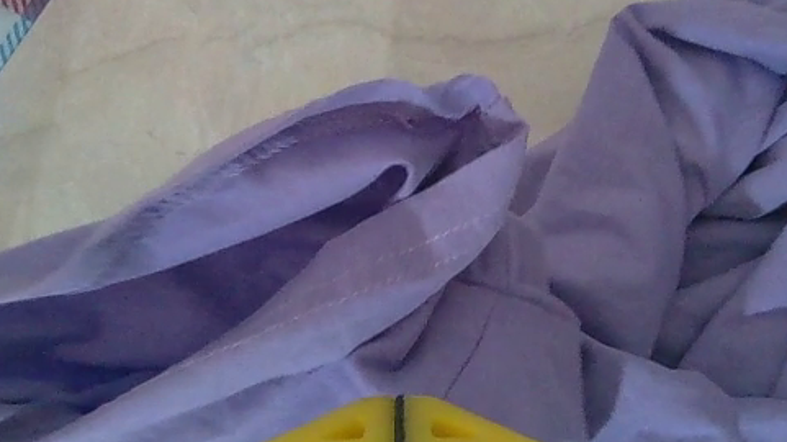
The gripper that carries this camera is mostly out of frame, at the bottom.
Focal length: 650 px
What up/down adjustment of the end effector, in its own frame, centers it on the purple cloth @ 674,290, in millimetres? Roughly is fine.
down 70

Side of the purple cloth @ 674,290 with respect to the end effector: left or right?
right

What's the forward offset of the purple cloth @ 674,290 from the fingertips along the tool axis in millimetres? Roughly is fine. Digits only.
136

